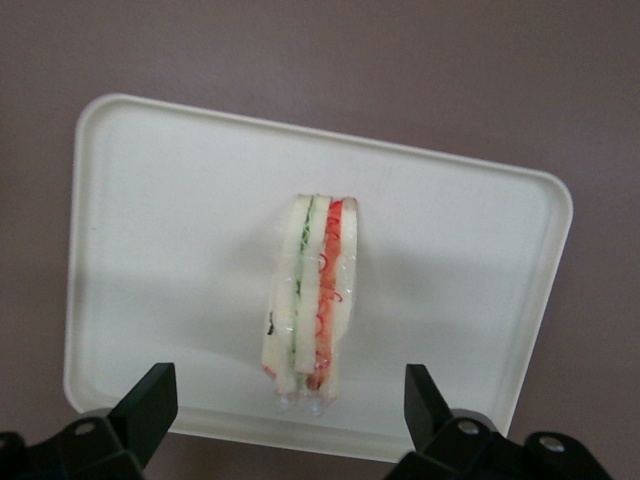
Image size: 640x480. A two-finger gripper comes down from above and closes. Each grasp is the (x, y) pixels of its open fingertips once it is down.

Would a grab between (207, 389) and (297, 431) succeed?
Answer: No

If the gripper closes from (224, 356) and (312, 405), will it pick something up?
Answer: No

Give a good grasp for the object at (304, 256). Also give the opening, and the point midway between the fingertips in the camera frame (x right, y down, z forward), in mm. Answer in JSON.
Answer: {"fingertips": [[257, 308], [362, 318]], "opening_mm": 83, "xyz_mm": [-10, 54, 306]}

